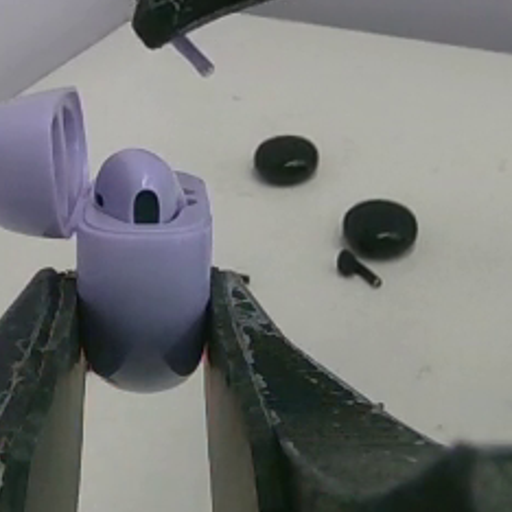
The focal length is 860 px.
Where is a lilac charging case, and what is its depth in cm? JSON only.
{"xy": [141, 222], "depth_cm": 12.5}
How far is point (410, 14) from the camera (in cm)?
85.9
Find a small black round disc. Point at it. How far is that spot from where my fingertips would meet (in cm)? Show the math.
Where the fingertips would meet: pixel (145, 292), depth ≈ 14.9 cm
Small black round disc: pixel (379, 228), depth ≈ 56.2 cm
Forward = object depth - fingertip depth = 56.2 - 14.9 = 41.3 cm
Right of the fingertips ≈ 15.3 cm
Down from the fingertips ≈ 0.9 cm
Straight-line distance = √(forward² + right² + down²) = √(41.3² + 15.3² + 0.9²) = 44.1 cm
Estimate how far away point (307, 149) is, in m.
0.654
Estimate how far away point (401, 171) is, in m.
0.643
